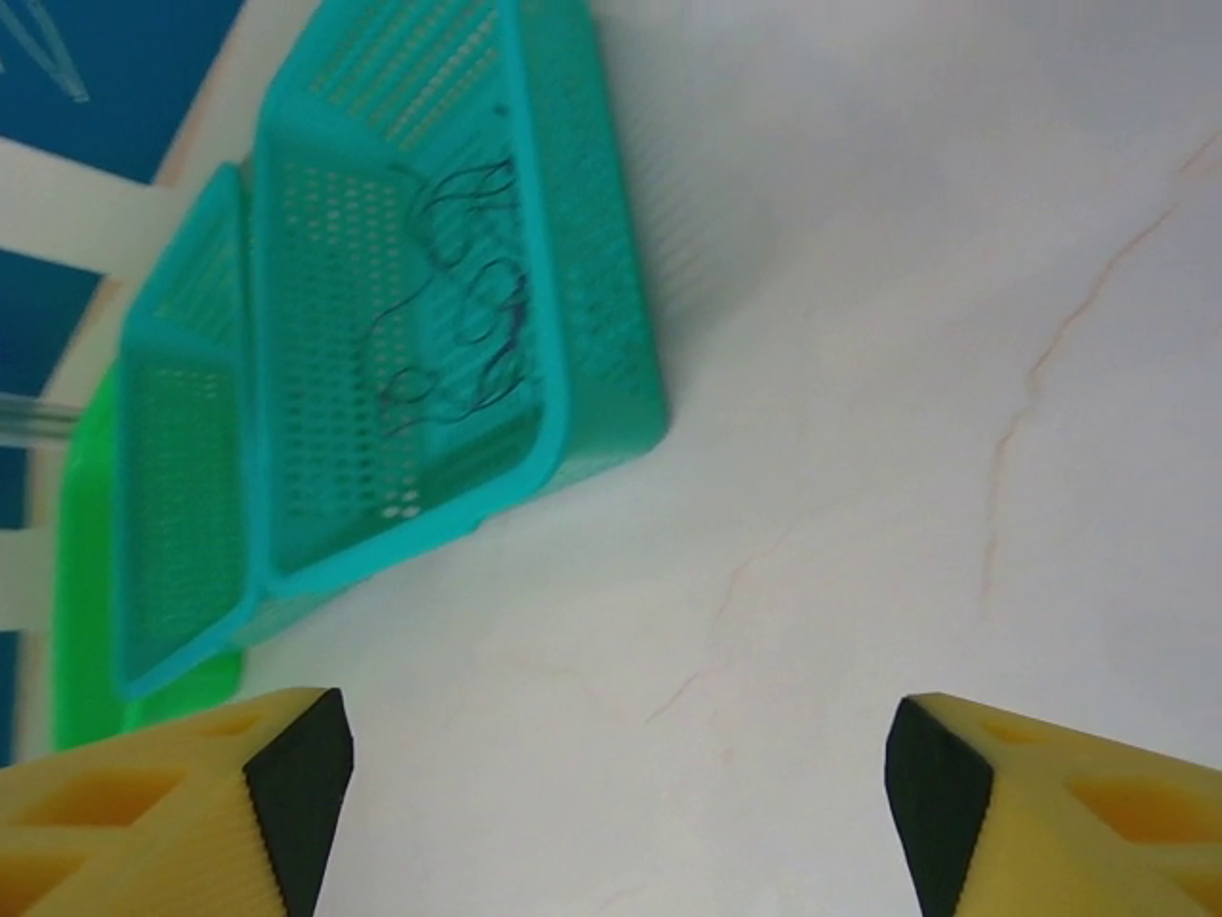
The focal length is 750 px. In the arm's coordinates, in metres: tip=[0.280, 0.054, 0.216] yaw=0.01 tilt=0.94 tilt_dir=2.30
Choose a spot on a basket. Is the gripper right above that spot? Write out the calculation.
Basket: pixel (592, 325)
Spot straight below the gripper: (1037, 649)
Offset right in the image ~ -0.140 m
Offset up in the image ~ 0.127 m
Image right, in the arm's axes = (cos(yaw), sin(yaw)) = (cos(0.01), sin(0.01)) = (1.000, 0.010)
Image up, in the arm's axes = (-sin(yaw), cos(yaw)) = (-0.010, 1.000)
Move = offset right * image right + offset up * image up = -0.140 * (1.000, 0.010) + 0.127 * (-0.010, 1.000) = (-0.141, 0.126) m
Goal = tip + move = (0.280, 0.054) + (-0.141, 0.126) = (0.139, 0.180) m
Length of the move = sqrt((-0.141)**2 + 0.126**2) = 0.189 m
Lined up (within 0.02 m)? 0.189 >= 0.02, so no
